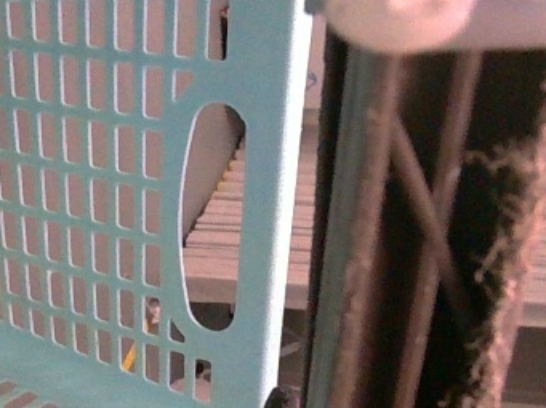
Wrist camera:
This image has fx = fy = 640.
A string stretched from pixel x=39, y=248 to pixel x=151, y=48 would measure 13.1 cm.
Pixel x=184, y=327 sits 30.0 cm from the camera.
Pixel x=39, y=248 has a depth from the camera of 34.1 cm.
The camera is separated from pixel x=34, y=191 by 33.1 cm.
